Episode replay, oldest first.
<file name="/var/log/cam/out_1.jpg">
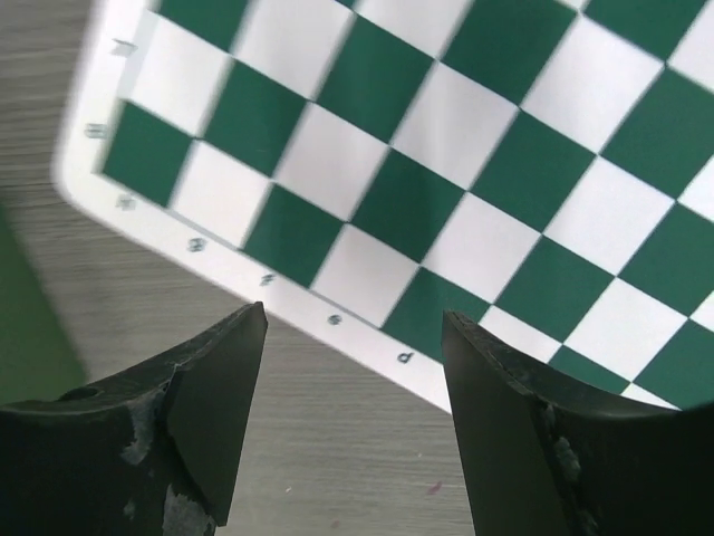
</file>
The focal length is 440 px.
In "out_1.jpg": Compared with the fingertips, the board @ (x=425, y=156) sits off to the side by 3.0 cm right.
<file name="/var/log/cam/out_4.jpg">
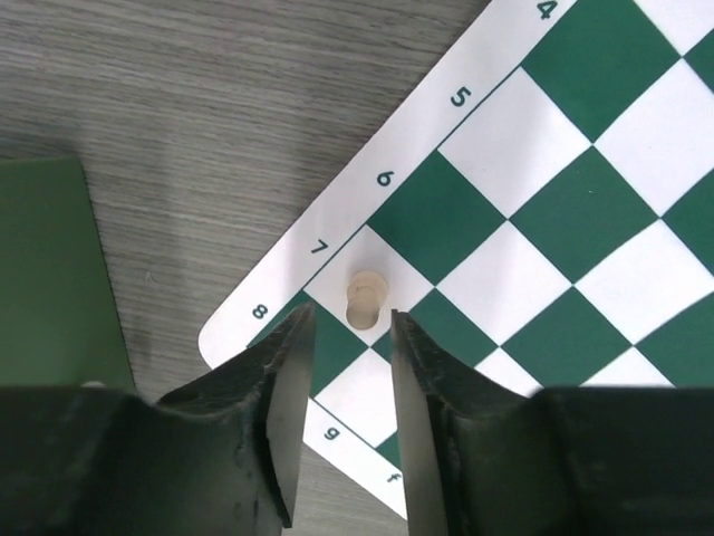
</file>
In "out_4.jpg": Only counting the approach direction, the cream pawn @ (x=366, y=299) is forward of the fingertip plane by 0.5 cm.
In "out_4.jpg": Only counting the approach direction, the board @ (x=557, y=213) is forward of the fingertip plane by 3.4 cm.
